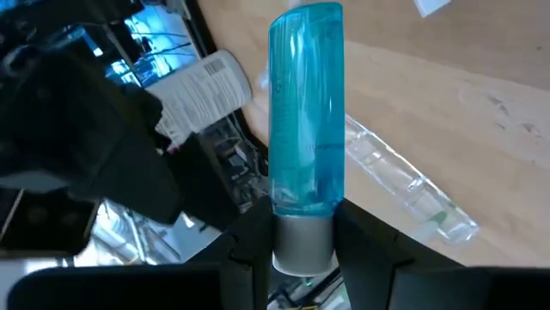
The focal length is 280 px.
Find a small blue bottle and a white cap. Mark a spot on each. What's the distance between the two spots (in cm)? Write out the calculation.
Small blue bottle: pixel (306, 31), depth ≈ 8.6 cm
White cap: pixel (302, 246), depth ≈ 9.2 cm
Offset in the image plane ≈ 6.8 cm
Depth offset = 9.2 − 8.6 = 0.6 cm
Total distance = √(offset in the image plane² + depth offset²) = √(6.8² + 0.6²) = 6.8 cm
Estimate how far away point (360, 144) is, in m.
0.298
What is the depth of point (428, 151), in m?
0.221
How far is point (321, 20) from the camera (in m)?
0.085
